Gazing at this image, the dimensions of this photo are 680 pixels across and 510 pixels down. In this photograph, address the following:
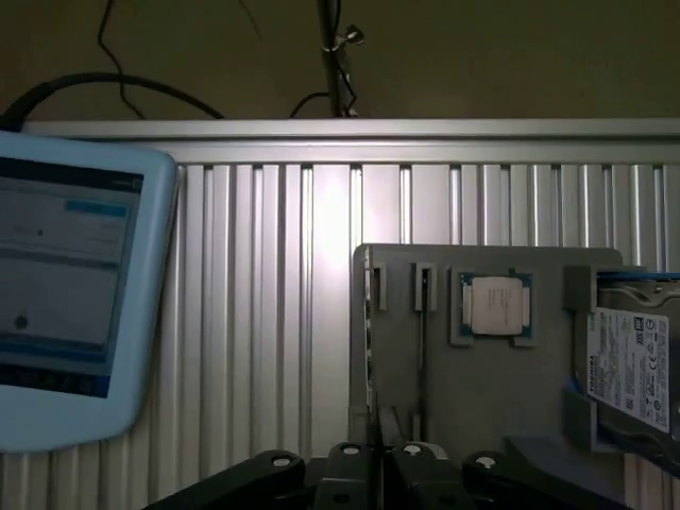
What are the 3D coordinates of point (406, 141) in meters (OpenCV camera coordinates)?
(0.054, -0.096, 0.338)

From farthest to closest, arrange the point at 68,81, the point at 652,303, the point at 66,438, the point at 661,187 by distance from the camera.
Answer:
1. the point at 68,81
2. the point at 661,187
3. the point at 66,438
4. the point at 652,303

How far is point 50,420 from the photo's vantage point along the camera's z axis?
0.959ft

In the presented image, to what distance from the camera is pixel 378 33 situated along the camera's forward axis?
119.5cm

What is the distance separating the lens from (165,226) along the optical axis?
1.013ft

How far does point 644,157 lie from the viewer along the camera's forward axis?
12.97 inches

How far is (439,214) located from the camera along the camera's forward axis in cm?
33.2

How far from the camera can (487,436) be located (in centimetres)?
31.5

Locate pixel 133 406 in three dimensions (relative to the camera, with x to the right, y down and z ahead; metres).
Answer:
(-0.147, 0.105, 0.296)

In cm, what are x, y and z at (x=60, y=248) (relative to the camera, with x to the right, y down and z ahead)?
(-20.7, -0.9, 30.7)

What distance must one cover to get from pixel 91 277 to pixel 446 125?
295 millimetres

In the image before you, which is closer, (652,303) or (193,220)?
(652,303)

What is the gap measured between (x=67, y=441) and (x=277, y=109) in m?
1.052

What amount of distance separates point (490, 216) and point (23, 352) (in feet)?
1.197

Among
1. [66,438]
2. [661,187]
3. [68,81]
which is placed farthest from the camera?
[68,81]

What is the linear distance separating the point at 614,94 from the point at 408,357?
122.6 centimetres

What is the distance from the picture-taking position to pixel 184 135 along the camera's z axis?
0.338 meters

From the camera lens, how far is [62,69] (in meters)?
1.218

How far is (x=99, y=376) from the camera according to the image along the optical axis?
297mm

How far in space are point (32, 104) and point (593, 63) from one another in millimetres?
1342

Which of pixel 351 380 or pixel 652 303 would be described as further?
pixel 351 380

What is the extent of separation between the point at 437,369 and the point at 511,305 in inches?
2.88

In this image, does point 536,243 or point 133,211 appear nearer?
point 133,211
